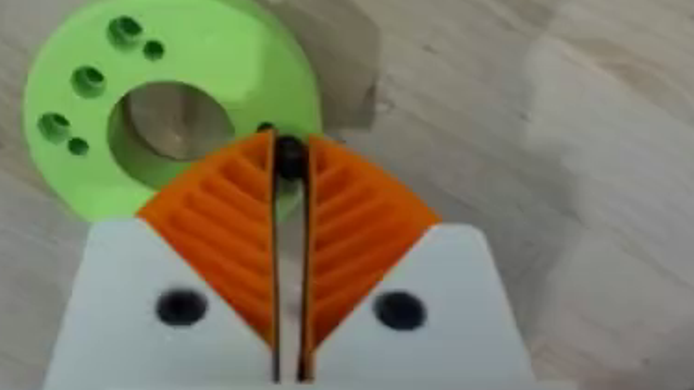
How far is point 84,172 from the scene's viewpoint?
202mm

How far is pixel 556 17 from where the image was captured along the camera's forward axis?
0.200m

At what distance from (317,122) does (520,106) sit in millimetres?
64

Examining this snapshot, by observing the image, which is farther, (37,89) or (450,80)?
(450,80)

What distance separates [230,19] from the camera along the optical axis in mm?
175

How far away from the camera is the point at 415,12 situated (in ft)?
0.644

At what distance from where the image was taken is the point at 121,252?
15.3 centimetres

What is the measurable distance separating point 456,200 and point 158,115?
0.338 feet

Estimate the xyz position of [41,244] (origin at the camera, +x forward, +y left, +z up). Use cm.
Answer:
(23.7, 11.0, -1.8)

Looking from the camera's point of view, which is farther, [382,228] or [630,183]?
[630,183]

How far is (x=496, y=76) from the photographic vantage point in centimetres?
21.0

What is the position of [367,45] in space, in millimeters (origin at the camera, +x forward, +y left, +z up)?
(201, -6, 45)

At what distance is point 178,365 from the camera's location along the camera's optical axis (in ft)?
0.428

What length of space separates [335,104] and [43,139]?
0.293 ft

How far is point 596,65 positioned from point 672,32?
0.022m

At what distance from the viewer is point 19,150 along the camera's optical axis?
215mm

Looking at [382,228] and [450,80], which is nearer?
[382,228]
